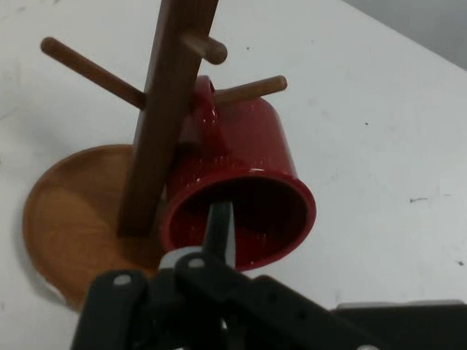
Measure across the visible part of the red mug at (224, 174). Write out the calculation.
Actual size ≈ 8.8 cm
Edge pixels: (175, 160), (313, 199)
Size in the image = √((313 - 175)² + (199 - 160)²) = 143 px
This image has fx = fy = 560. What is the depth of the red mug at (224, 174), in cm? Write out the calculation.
Distance = focal length · actual size / size in the image = 560 · 8.8 / 143 = 34.5 cm
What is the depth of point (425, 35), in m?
1.171
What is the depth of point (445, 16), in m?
1.129
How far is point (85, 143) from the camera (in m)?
0.467
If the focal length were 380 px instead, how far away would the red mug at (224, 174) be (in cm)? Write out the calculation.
Distance = focal length · actual size / size in the image = 380 · 8.8 / 143 = 23.4 cm
